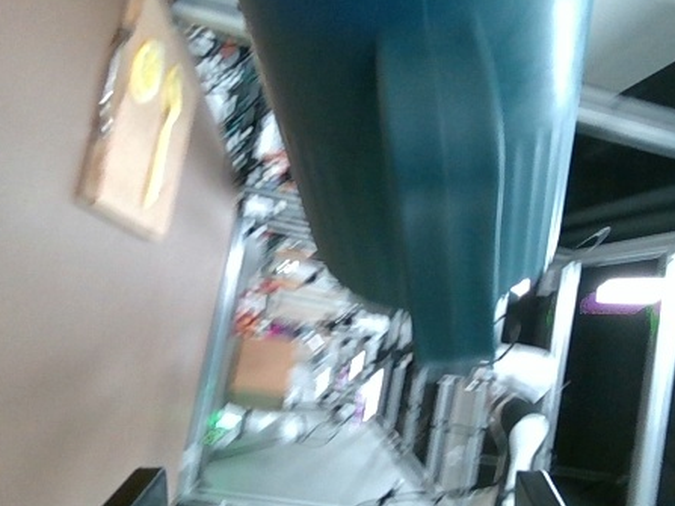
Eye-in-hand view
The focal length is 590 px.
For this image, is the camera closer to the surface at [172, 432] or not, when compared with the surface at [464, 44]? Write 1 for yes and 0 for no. 0
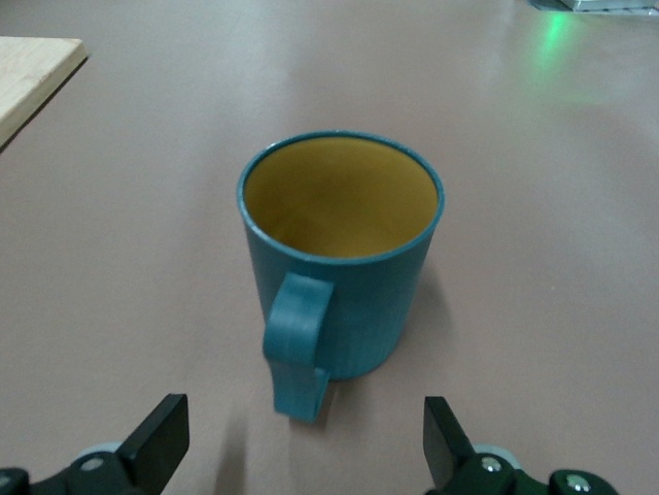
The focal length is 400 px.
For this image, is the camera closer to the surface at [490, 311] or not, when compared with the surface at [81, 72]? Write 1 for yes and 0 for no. 1
